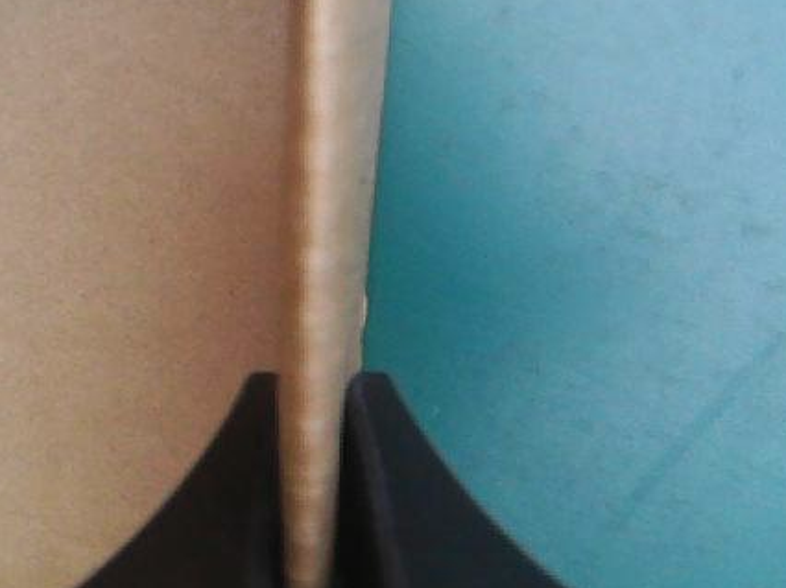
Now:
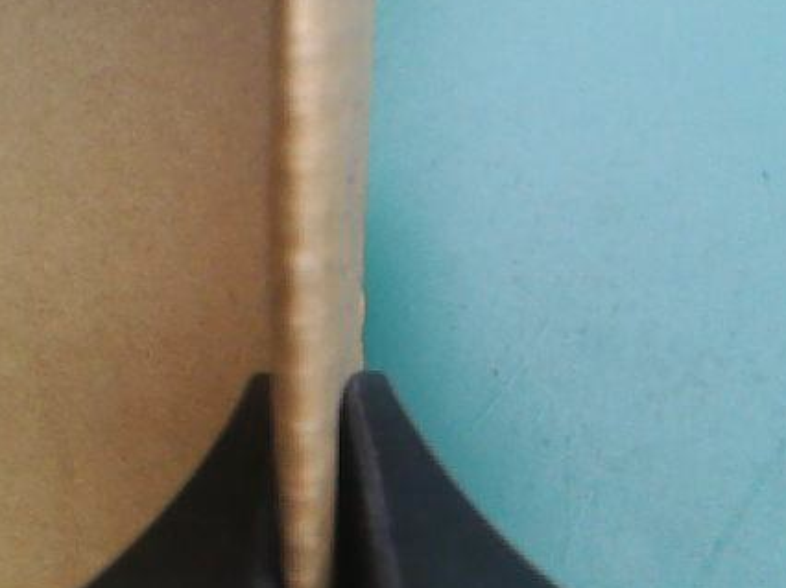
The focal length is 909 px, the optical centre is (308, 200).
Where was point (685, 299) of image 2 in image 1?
[594, 79]
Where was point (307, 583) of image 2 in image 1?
moved
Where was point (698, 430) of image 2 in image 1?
[590, 310]
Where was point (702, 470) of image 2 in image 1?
[589, 375]
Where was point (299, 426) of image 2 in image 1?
moved
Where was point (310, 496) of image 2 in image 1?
moved
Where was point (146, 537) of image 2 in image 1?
on the gripper
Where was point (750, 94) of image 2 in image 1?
out of view
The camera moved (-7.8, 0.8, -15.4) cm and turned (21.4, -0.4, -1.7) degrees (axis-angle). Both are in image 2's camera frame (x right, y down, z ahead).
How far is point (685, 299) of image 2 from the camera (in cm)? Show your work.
Match in image 1: (594, 79)
Lens distortion: small
Corrected for the turn = (594, 79) rotated by (-21.4, 0.4, 1.7) degrees = (606, 433)
Parallax in y = 433 - 299 = 134 px
Pixels from centre = 433 - 200 = 233 px
Depth = (focal length * move down - pixels from centre * move ahead) / parallax = (909 * 0.8 - 233 * (-15.4)) / 134 = (727.2 - (-3588.2)) / 134 = 4315.4 / 134 = 32.2 cm
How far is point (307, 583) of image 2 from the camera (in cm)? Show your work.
Match in image 1: it moved, so can't triangulate
Estimated depth ~ 9.3 cm
